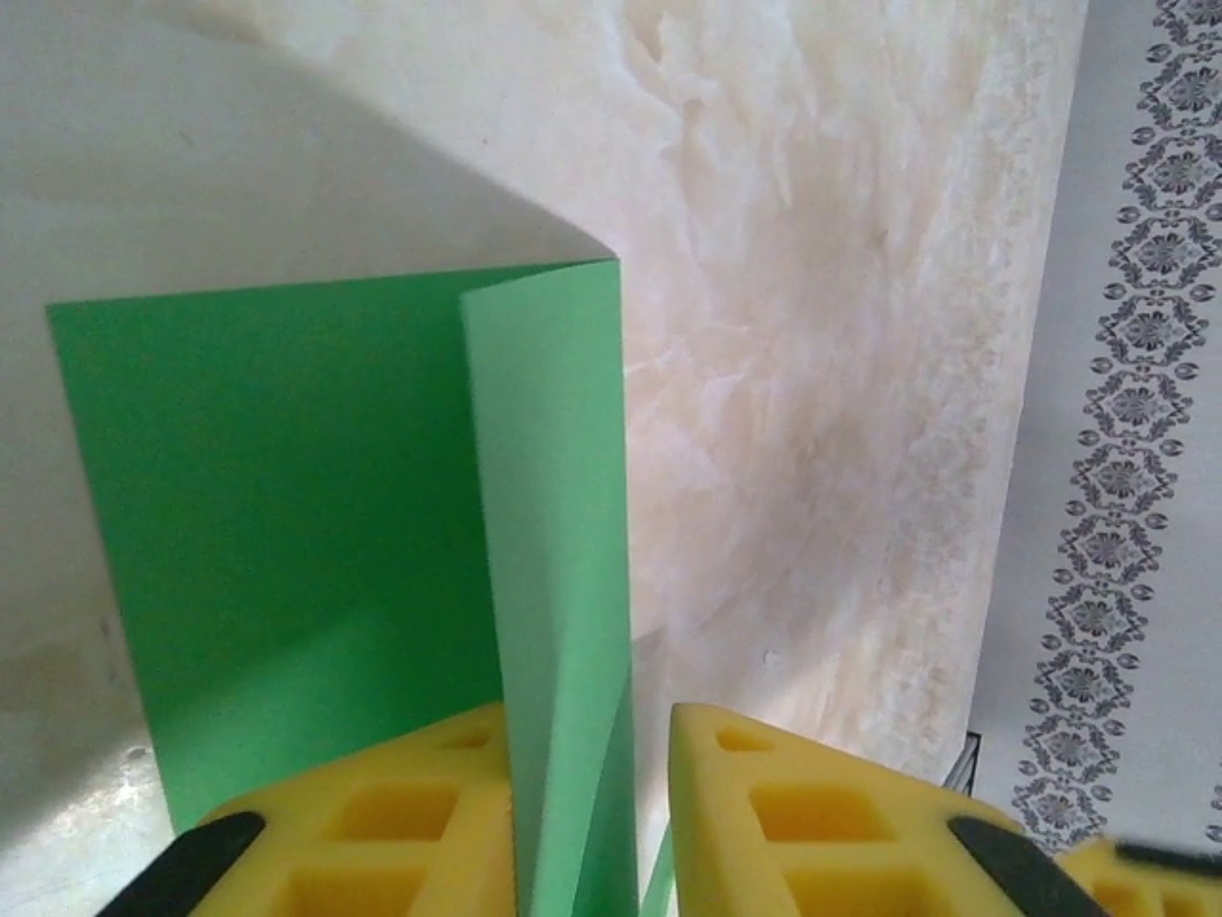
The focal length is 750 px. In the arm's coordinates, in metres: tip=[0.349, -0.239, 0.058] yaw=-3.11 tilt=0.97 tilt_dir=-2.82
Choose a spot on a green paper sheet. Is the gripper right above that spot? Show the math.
Green paper sheet: at (308, 516)
Where the gripper would land: (390, 650)
Offset right in the image ≈ -0.012 m
Offset up in the image ≈ 0.024 m
Image right, in the arm's axes = (cos(yaw), sin(yaw)) = (cos(-3.11), sin(-3.11)) = (-1.000, -0.032)
Image up, in the arm's axes = (-sin(yaw), cos(yaw)) = (0.032, -1.000)
Move = offset right × image right + offset up × image up = -0.012 × (-1.000, -0.032) + 0.024 × (0.032, -1.000) = (0.013, -0.024) m
New position = tip + move = (0.349, -0.239) + (0.013, -0.024) = (0.362, -0.263) m
Distance to move = √(0.013² + (-0.024)²) = 0.027 m
Lined up (within 0.02 m)? 0.027 ≥ 0.02, so no
